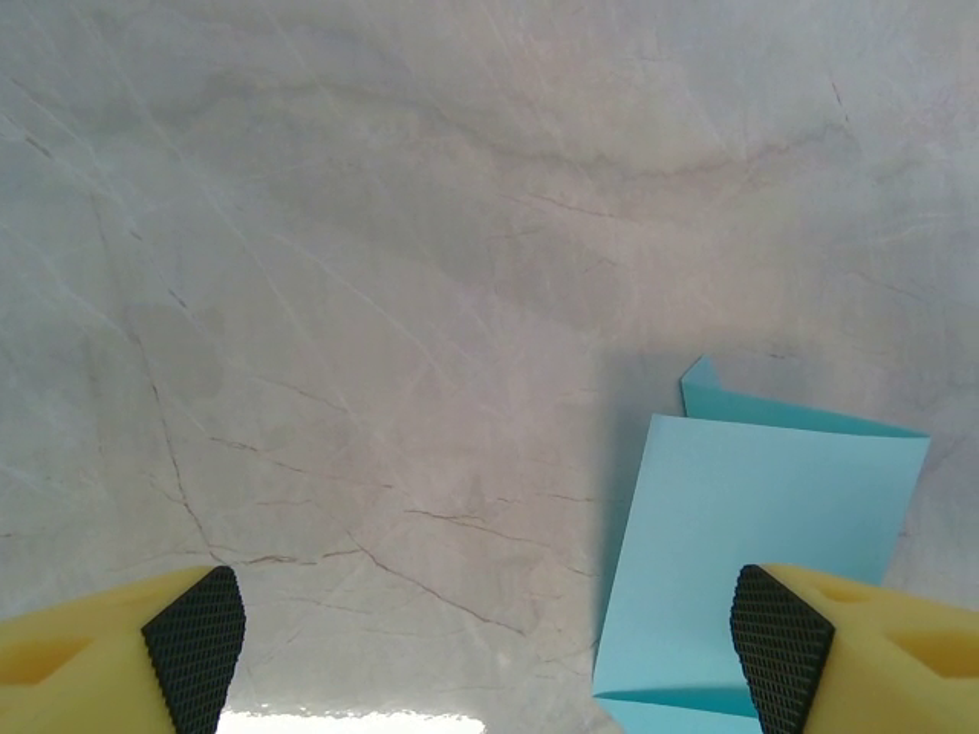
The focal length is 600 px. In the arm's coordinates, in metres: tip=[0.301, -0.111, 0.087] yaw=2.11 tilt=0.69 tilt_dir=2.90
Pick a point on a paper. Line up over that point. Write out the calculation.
Paper: pixel (765, 535)
Where the gripper would land: (345, 511)
Offset right in the picture ≈ 0.135 m
Offset up in the picture ≈ -0.020 m
Picture right, in the arm's axes = (cos(yaw), sin(yaw)) = (cos(2.11), sin(2.11)) = (-0.513, 0.858)
Picture up, in the arm's axes = (-sin(yaw), cos(yaw)) = (-0.858, -0.513)
Move = offset right × picture right + offset up × picture up = 0.135 × (-0.513, 0.858) + (-0.020) × (-0.858, -0.513) = (-0.052, 0.126) m
Goal = tip + move = (0.301, -0.111) + (-0.052, 0.126) = (0.249, 0.015) m
Length of the move = √((-0.052)² + 0.126²) = 0.136 m
Lined up already (within 0.02 m)? 0.136 ≥ 0.02, so no
